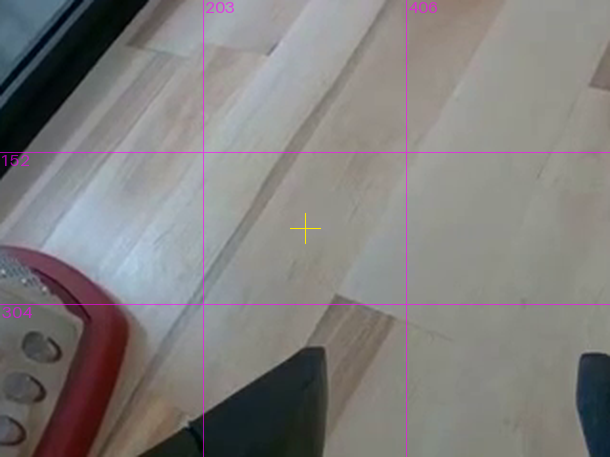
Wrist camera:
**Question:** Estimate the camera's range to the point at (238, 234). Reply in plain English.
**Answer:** It's roughly 22.3 cm from the lens.

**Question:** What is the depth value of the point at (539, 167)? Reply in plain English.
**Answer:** Depth: 18.5 cm.

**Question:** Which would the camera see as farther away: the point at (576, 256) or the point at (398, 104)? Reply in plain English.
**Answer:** The point at (398, 104), by depth.

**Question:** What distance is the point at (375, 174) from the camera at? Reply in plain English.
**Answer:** It's 21.1 cm away.

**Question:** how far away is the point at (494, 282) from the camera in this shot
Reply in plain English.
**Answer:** 17.2 cm or so.

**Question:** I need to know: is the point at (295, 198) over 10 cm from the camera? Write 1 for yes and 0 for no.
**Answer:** 1

